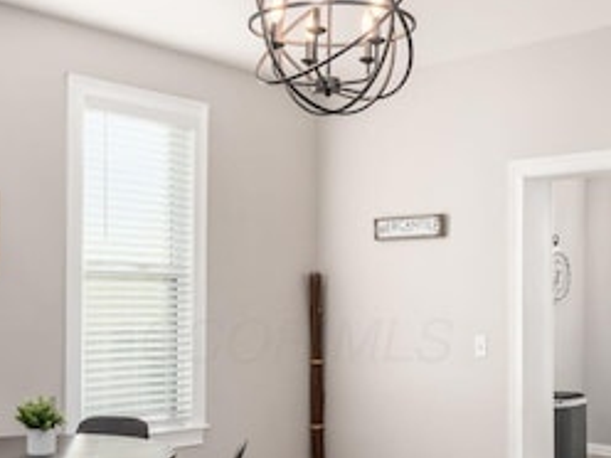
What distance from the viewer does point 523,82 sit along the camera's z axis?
489 cm

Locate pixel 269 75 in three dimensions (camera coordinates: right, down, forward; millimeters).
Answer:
(-218, -910, 5517)

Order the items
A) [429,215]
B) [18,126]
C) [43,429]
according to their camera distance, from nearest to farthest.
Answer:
[43,429] → [18,126] → [429,215]

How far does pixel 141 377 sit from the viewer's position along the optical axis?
15.6 feet

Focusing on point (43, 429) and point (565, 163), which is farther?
point (565, 163)

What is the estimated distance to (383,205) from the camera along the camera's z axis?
546 cm

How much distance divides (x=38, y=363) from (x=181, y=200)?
1272 mm

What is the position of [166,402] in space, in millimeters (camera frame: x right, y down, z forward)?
(-777, 971, 4869)

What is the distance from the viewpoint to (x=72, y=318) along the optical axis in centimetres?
443

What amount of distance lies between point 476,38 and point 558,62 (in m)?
0.44

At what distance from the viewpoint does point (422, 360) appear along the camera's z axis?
5.19m

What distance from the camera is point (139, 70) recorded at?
4.87 meters

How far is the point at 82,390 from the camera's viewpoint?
14.6ft

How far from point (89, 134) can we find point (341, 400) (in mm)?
2251

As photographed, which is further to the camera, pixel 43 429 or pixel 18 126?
pixel 18 126

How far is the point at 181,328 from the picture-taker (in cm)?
499

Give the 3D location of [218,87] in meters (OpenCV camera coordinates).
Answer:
(-0.51, -0.80, 5.26)

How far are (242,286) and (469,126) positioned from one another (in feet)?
5.21

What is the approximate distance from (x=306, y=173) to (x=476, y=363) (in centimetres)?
167

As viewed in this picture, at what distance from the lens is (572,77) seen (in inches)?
185

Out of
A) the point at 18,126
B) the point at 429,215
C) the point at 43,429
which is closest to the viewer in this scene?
the point at 43,429

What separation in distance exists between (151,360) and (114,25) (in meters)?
1.75
